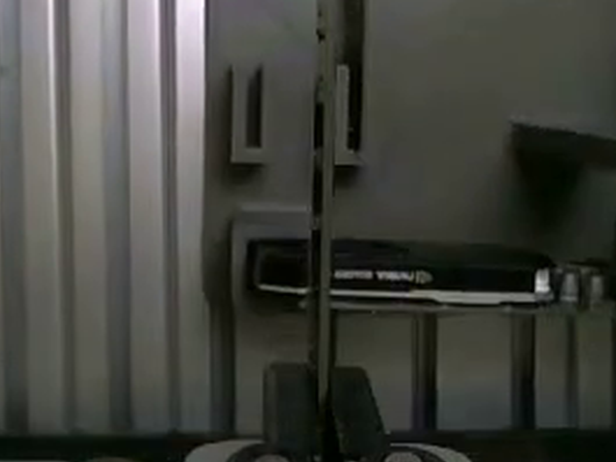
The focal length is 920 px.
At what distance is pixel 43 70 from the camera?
0.335m

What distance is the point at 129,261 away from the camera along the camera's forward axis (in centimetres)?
34.8

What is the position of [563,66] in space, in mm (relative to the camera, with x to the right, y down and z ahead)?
(97, -63, 350)

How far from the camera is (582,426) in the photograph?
38.2 cm

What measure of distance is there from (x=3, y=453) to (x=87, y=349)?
0.161 ft

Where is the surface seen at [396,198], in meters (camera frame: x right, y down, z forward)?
(0.033, -0.013, 0.349)

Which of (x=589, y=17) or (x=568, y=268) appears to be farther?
(x=589, y=17)

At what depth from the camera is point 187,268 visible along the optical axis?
0.351 metres

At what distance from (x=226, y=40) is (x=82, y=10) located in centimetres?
5.6

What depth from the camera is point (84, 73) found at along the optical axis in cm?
33.7

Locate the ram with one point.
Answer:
(321, 189)

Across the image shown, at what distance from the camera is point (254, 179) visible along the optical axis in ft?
1.123

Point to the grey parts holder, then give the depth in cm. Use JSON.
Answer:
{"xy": [477, 96], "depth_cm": 34.7}

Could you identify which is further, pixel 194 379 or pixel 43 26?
pixel 194 379

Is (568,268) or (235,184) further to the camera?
(235,184)

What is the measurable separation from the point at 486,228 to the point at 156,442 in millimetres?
147

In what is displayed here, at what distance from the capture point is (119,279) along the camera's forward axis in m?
0.349

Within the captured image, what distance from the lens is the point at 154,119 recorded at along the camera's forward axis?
34.2 centimetres

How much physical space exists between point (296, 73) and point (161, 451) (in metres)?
0.148
